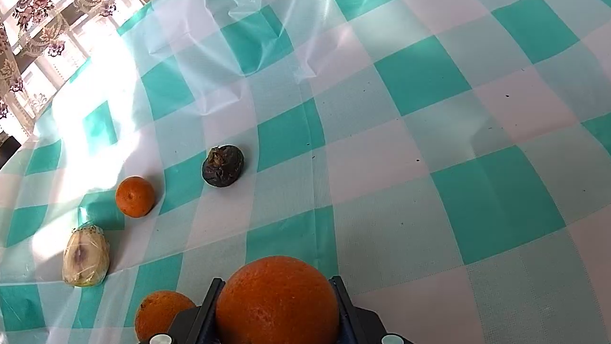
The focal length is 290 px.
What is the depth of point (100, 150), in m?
0.306
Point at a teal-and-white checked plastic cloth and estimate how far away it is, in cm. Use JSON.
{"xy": [430, 82], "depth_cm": 16.5}
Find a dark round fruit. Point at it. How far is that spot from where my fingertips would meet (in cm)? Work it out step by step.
Where the fingertips would meet: pixel (280, 295), depth ≈ 12.9 cm
Dark round fruit: pixel (222, 168), depth ≈ 21.6 cm
Forward = object depth − fingertip depth = 21.6 − 12.9 = 8.7 cm
Right of the fingertips ≈ -4.3 cm
Down from the fingertips ≈ -7.1 cm
Total distance = √(forward² + right² + down²) = √(8.7² + (-4.3)² + (-7.1)²) = 12.0 cm
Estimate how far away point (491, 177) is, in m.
0.116
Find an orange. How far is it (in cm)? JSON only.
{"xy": [277, 314], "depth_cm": 8.5}
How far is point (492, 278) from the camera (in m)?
0.092
